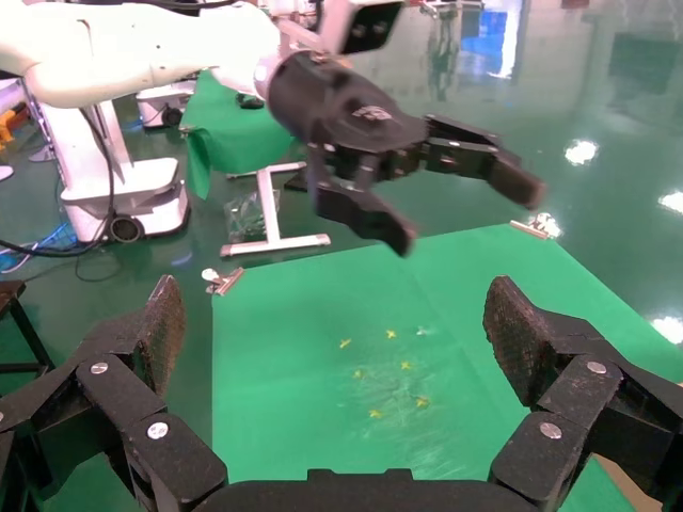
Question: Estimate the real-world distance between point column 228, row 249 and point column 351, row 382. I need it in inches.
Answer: 64

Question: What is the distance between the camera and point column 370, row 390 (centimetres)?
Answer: 58

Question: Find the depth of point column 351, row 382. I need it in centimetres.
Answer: 59

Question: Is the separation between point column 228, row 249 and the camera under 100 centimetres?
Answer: No

